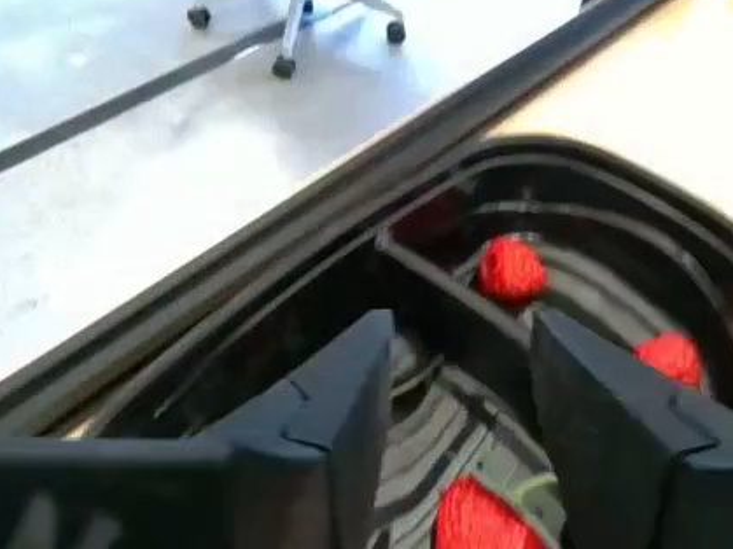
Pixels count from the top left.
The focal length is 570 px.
Q: A person stands opposite the camera, facing it. Is 'reach right from the red raspberry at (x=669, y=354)' the right advice for getting the red strawberry at (x=481, y=523)?
A: yes
Q: If the image were flipped so that up becomes down, which side of the red strawberry at (x=481, y=523) would the red raspberry be on, right or left?
A: right
